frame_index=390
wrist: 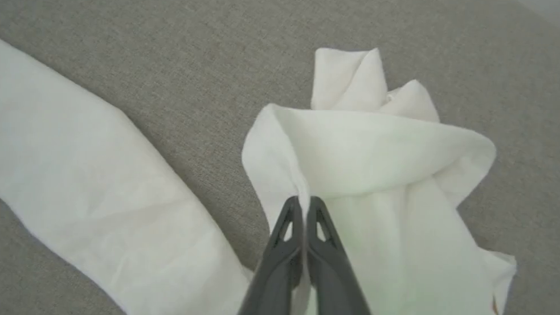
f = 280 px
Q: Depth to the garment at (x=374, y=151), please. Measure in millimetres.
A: 144 millimeters.
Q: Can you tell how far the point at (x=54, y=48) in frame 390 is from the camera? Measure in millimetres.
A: 194 millimeters.
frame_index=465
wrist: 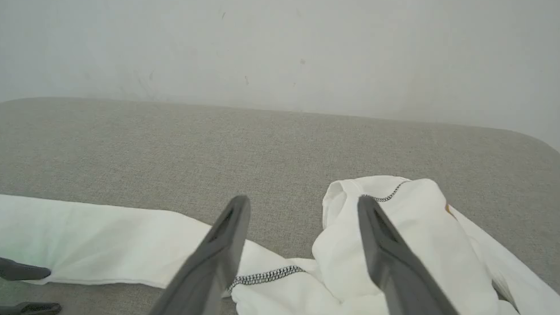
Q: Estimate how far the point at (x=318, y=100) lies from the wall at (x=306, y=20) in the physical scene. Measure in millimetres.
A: 163 millimeters.
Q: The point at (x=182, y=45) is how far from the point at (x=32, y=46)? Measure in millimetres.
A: 390 millimeters.
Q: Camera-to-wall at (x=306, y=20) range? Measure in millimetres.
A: 530 millimeters.
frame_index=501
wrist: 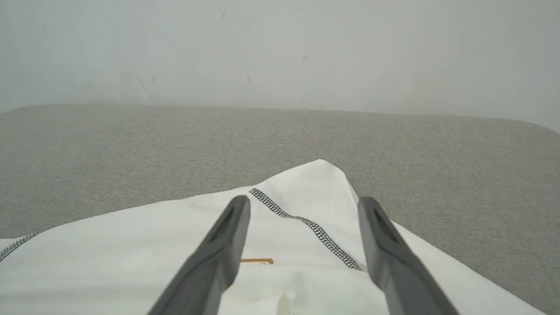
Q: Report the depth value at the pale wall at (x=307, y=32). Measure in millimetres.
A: 541 millimeters.
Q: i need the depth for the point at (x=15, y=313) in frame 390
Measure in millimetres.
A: 166 millimeters.
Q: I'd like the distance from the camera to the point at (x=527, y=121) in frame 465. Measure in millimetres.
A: 545 millimeters.
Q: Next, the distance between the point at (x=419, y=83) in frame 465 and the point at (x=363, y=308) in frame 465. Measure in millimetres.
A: 507 millimeters.
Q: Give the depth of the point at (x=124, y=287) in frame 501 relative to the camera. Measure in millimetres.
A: 231 millimeters.
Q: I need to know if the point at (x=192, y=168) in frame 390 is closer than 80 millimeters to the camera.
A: Nope.
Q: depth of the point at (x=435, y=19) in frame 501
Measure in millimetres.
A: 477 millimeters.
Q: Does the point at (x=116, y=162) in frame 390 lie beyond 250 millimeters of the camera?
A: Nope.
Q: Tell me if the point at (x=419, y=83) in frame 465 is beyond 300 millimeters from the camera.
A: Yep.
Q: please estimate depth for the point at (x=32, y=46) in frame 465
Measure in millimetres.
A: 698 millimeters.
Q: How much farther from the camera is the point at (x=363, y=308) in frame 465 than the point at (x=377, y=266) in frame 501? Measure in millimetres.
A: 93 millimeters.
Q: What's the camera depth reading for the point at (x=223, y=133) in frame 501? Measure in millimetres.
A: 425 millimeters.
